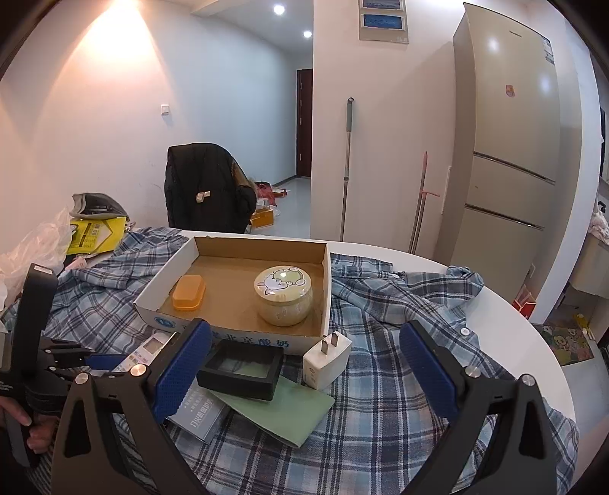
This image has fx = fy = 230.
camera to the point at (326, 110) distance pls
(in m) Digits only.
1.337
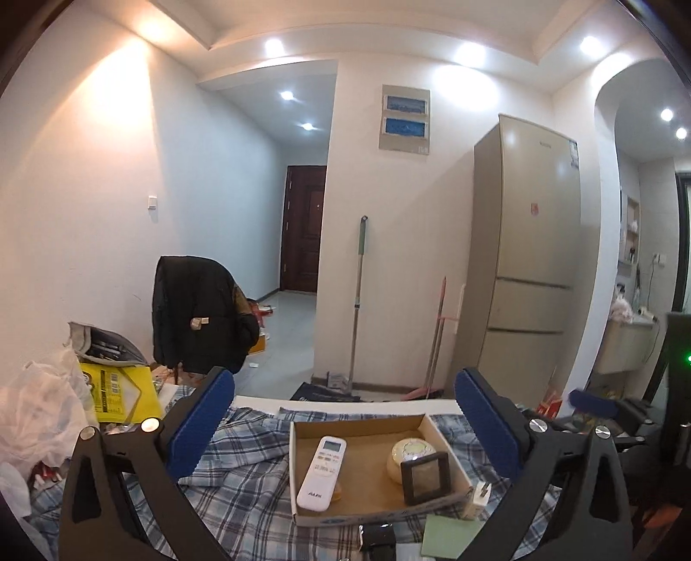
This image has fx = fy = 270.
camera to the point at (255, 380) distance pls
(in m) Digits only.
1.819
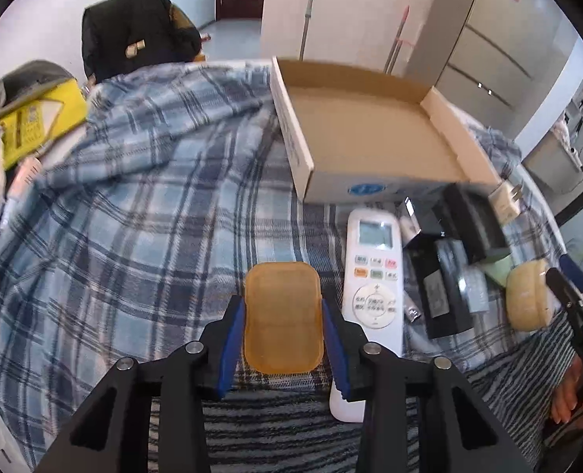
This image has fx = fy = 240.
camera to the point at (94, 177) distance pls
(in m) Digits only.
0.146
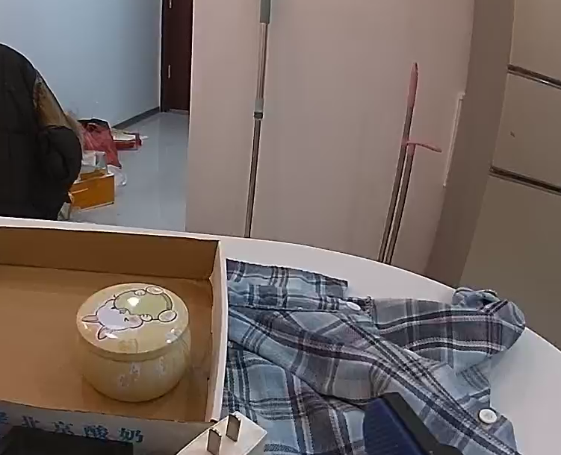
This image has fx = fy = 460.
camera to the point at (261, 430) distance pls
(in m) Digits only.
0.200
